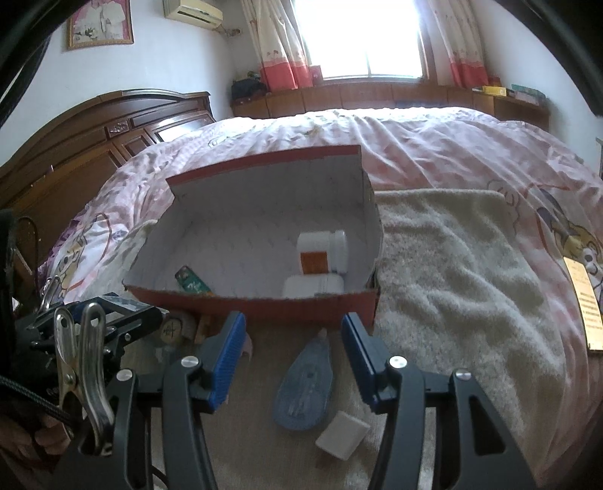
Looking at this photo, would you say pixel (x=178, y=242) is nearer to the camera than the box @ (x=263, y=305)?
no

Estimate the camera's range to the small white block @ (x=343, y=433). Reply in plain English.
That's 4 inches.

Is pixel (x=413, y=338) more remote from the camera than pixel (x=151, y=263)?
no

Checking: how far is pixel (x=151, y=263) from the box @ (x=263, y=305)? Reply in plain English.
~8 inches

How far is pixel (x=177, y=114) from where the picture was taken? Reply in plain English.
It's roughly 52 inches from the lens.

